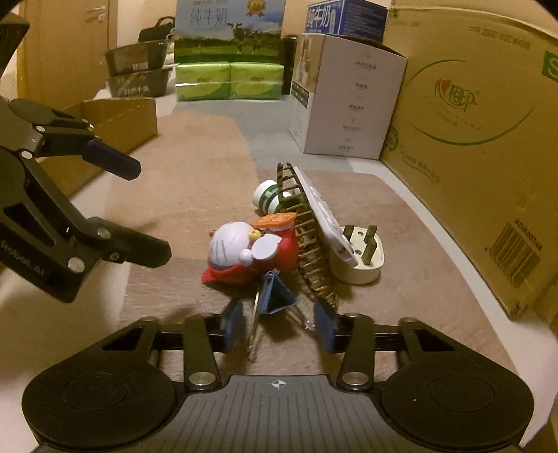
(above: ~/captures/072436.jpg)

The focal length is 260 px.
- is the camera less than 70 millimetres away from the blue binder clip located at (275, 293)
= no
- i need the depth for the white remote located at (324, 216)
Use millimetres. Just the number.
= 175
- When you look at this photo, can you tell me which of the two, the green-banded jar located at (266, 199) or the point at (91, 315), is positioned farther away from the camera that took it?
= green-banded jar located at (266, 199)
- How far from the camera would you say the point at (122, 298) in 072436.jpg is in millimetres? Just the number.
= 167
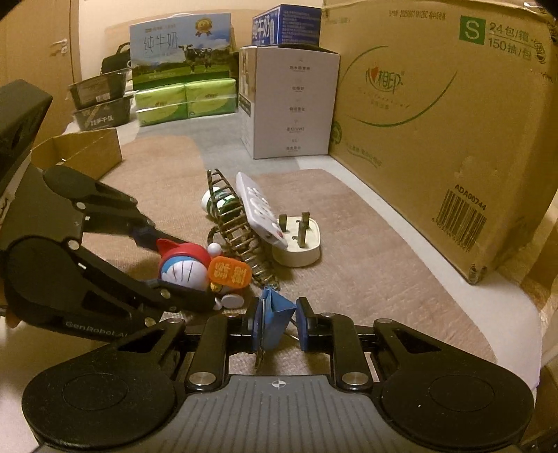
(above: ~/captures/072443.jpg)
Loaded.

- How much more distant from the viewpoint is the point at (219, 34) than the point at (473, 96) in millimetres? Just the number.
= 359
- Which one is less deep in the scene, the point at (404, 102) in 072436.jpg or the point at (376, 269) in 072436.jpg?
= point at (376, 269) in 072436.jpg
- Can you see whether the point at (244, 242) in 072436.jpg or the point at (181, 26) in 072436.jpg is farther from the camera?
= point at (181, 26) in 072436.jpg
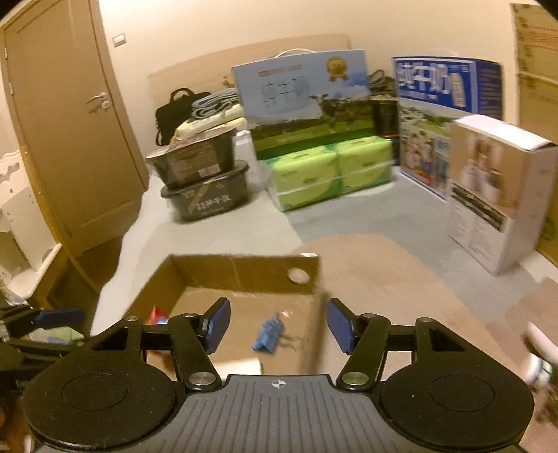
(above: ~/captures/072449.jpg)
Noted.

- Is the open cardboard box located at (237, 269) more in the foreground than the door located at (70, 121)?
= yes
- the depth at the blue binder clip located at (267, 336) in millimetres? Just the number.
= 269
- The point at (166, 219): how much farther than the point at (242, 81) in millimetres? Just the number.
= 193
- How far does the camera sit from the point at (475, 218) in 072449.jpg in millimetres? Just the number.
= 284
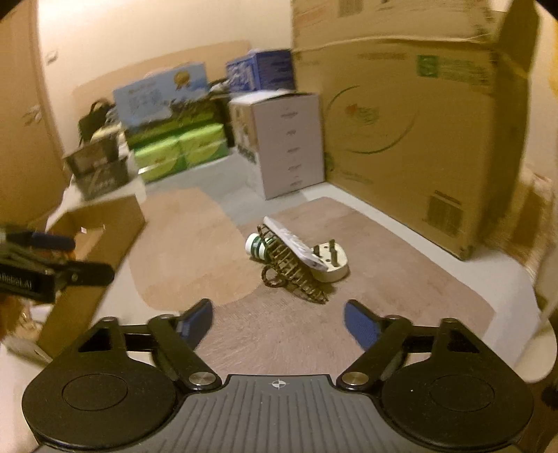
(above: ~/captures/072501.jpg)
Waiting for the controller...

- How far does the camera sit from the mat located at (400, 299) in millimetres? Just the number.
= 266
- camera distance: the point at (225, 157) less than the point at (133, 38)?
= yes
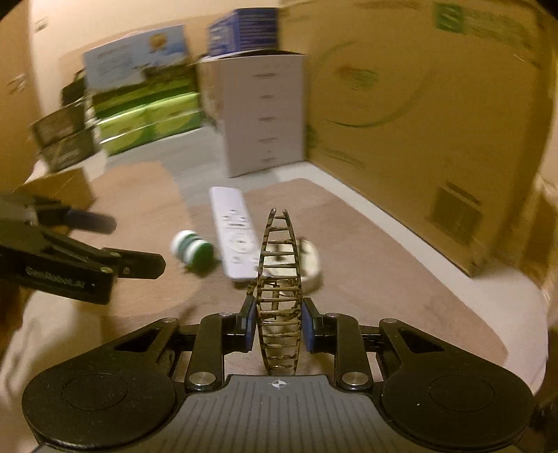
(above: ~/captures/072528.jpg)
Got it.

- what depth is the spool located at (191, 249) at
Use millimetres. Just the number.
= 228
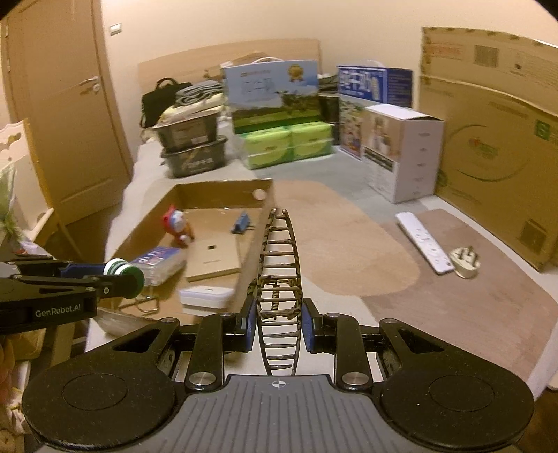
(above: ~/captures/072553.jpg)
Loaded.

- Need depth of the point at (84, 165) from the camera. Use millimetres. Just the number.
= 1507
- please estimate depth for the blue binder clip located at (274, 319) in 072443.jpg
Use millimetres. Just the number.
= 119
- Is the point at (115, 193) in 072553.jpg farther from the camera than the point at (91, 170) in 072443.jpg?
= yes
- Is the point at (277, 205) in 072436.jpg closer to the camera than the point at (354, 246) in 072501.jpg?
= yes
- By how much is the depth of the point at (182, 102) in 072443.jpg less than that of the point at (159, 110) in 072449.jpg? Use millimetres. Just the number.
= 698
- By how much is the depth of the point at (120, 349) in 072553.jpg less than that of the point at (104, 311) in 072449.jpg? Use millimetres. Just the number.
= 309
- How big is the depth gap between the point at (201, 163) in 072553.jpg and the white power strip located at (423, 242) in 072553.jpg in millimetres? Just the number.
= 338
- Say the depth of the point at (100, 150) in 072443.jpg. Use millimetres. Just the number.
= 337
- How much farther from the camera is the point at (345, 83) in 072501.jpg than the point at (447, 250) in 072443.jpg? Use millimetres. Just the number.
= 106
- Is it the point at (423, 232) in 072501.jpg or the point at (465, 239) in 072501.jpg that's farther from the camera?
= point at (423, 232) in 072501.jpg
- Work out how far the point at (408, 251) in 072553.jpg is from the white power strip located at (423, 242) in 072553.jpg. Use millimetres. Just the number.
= 31
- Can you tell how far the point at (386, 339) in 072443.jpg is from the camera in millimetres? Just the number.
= 75
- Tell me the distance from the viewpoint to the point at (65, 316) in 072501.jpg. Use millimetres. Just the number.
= 235
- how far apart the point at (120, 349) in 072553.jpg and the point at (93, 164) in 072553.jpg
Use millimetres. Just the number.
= 2065
